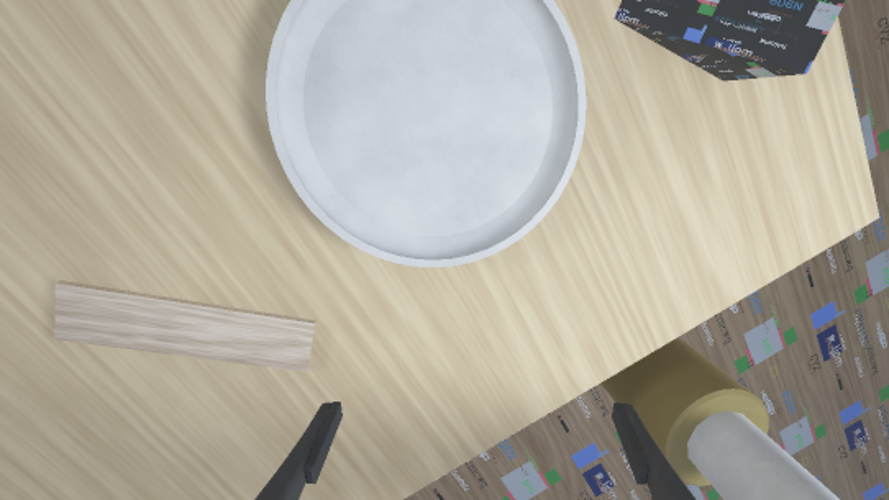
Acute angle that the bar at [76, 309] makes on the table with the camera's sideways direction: 13 deg
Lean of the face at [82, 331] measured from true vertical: 90 deg
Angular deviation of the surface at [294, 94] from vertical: 64 deg
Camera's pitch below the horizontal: 74 deg
